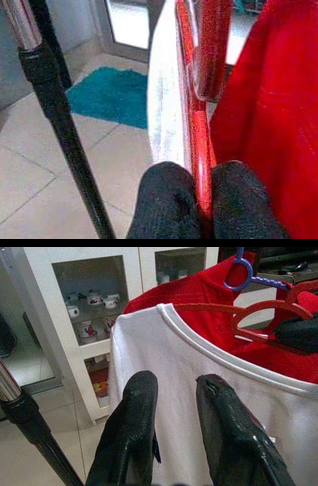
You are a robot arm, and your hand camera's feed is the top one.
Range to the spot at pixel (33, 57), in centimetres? 34.3 cm.
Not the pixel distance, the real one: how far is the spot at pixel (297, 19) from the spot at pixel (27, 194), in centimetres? 109.8 cm.
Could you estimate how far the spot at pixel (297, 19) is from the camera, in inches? 10.0 in.
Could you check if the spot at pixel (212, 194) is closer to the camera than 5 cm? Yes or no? No.
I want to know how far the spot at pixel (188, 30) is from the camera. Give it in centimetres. 14.1 cm.
